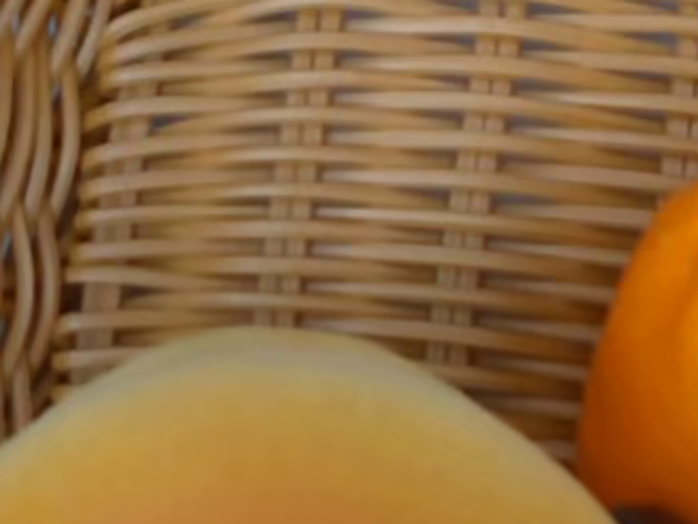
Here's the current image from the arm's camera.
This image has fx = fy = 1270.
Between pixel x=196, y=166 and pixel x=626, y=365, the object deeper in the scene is pixel x=196, y=166.
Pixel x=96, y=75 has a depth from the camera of 7.2 inches.
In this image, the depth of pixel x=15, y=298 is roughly 6.9 inches.
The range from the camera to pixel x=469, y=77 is 7.2 inches.
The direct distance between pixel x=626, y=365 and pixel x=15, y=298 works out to 3.2 inches.
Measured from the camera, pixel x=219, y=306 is 7.1 inches away.
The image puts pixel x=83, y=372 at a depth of 7.1 inches.
